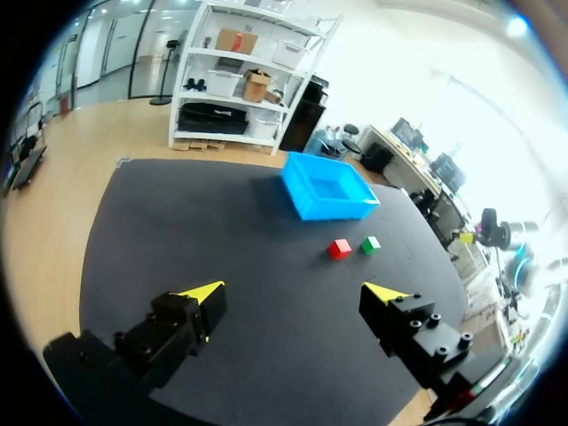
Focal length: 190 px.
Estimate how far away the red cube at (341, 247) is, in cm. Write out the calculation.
Physical size ≈ 4.5 cm
Edges: (329, 254), (349, 244)
Apparent size = sqrt((349 - 329)^2 + (254 - 244)^2) = 22 px
Depth = focal length * physical size / apparent size = 190 * 4.5 / 22 = 38.9 cm
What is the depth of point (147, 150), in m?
1.242
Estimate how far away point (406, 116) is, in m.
2.475
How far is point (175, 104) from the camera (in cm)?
114.1
